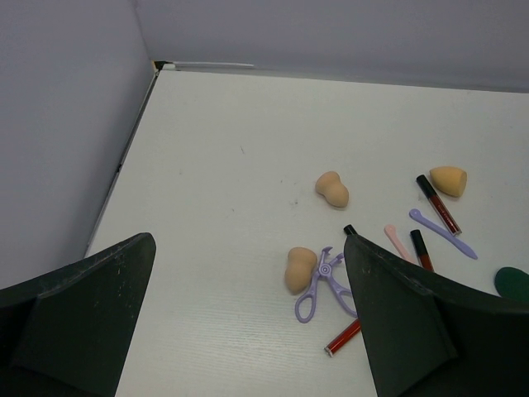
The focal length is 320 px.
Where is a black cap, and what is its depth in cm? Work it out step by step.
Location: (426, 188)
Opposite edges: (419, 176), (432, 195)
Size in the image = √((432 − 419)² + (195 − 176)²) = 23 px
True size ≈ 3.6 cm
Distance from the camera = focal length × true size ÷ size in the image = 320 × 3.6 ÷ 23 = 50.1 cm
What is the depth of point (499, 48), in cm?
57.0
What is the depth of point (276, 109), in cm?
58.2
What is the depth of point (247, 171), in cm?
51.5
